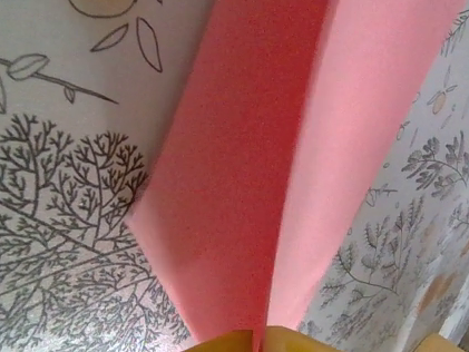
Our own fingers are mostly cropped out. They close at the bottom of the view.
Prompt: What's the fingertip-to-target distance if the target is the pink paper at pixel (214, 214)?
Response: roughly 3 cm

